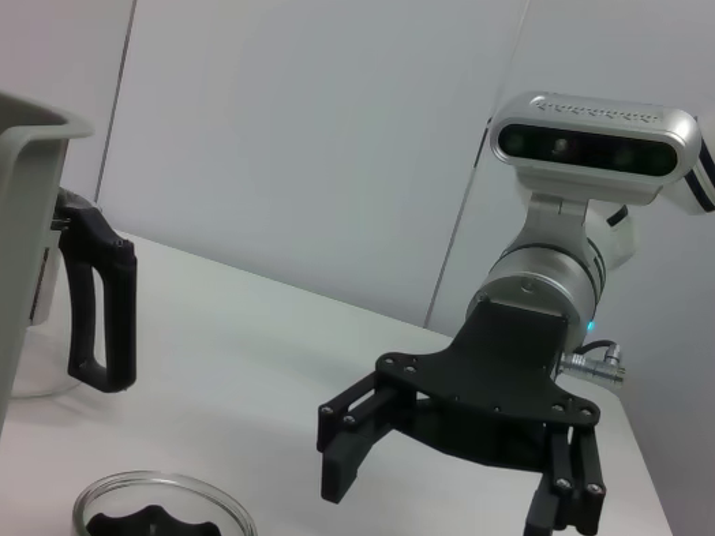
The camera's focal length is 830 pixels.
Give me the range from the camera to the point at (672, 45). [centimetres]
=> Approximately 81 centimetres.
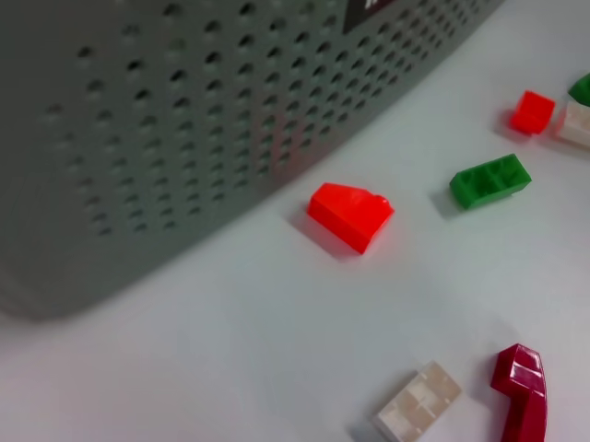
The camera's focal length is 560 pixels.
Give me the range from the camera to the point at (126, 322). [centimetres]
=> Approximately 22 centimetres.
